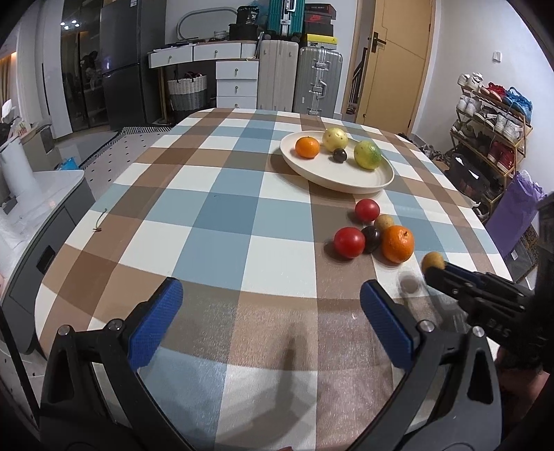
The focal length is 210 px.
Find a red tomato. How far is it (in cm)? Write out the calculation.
Pixel: (349, 242)
Opposite edges: (339, 229), (359, 256)
Apparent size = √((359 − 339)² + (256 − 229)²) = 34 px
Actual size ≈ 3.3 cm
Depth = focal length × actual size ÷ apparent size = 210 × 3.3 ÷ 34 = 20.4 cm
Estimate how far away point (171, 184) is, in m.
0.278
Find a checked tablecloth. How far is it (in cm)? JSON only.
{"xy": [222, 222], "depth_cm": 23.2}
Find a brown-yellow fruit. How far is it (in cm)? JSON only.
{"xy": [433, 261], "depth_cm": 15.9}
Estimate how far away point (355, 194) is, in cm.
29.4
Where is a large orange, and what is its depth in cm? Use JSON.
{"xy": [398, 244], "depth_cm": 19.0}
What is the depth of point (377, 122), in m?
1.941
